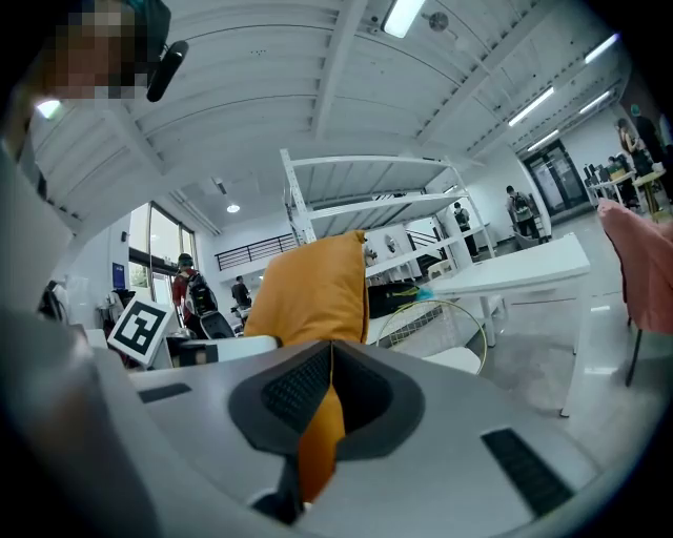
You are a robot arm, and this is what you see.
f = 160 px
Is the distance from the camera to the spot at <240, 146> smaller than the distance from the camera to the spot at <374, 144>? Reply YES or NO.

YES.

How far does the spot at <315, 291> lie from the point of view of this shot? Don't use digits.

Nineteen centimetres.

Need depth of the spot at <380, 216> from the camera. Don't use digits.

One hundred forty-four centimetres.

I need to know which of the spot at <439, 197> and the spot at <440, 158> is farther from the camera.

The spot at <440, 158>.

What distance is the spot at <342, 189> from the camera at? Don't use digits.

One hundred fifty-three centimetres.

